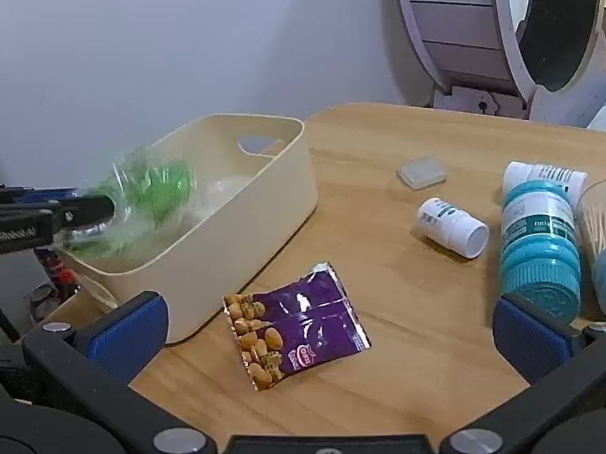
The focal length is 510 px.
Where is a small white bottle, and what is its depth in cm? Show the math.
Pixel: (450, 228)
Opposite edges: (417, 211), (486, 246)
Size in pixels = √((486 - 417)² + (246 - 211)²) = 77 px
True size ≈ 5.3 cm
Depth = focal length × true size / size in pixels = 510 × 5.3 / 77 = 35.1 cm
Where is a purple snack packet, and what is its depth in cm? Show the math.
Pixel: (294, 328)
Opposite edges: (237, 347), (350, 302)
Size in pixels = √((350 - 237)² + (347 - 302)²) = 122 px
True size ≈ 7.1 cm
Depth = focal length × true size / size in pixels = 510 × 7.1 / 122 = 29.7 cm
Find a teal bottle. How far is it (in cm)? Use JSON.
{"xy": [539, 235], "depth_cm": 26.1}
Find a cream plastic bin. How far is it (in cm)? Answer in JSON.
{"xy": [275, 174], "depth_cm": 35.1}
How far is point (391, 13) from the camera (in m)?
1.328
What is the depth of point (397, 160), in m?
0.451
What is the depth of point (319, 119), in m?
0.563
